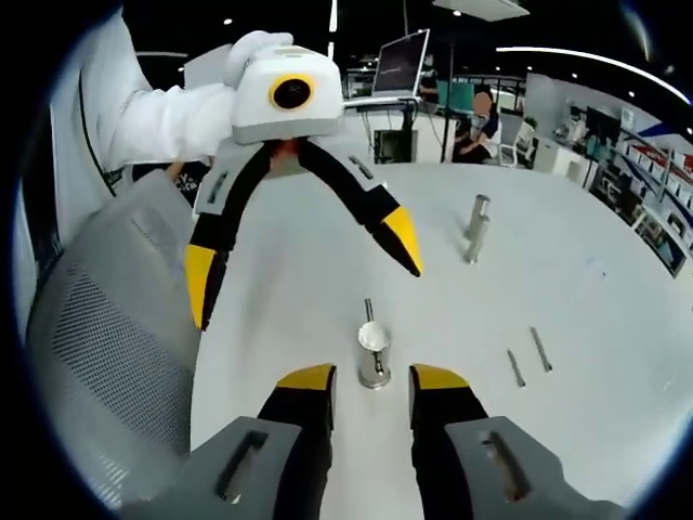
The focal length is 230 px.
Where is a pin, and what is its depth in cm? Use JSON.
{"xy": [374, 359], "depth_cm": 12.6}
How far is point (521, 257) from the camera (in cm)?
26.7
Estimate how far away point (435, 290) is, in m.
0.23
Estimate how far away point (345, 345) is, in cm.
19.0
